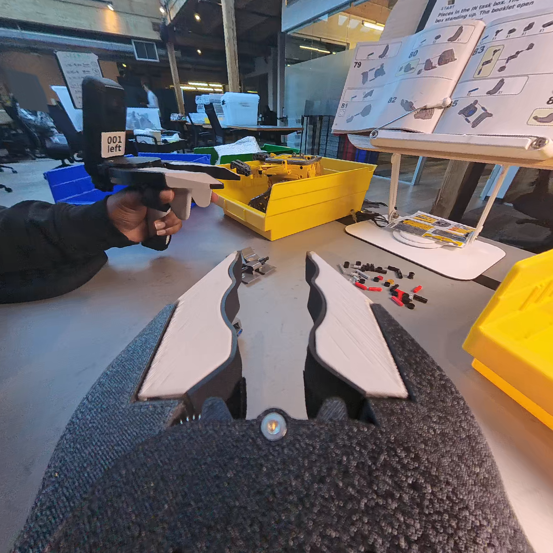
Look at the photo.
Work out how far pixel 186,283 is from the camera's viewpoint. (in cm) Approximately 31.5 cm.
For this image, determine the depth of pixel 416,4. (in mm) Approximately 343 mm.
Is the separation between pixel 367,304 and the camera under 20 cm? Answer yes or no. Yes.
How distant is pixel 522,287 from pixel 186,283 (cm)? Approximately 33.8 cm.
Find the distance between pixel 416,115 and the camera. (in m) Approximately 0.321 m.
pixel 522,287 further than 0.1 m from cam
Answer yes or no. Yes.
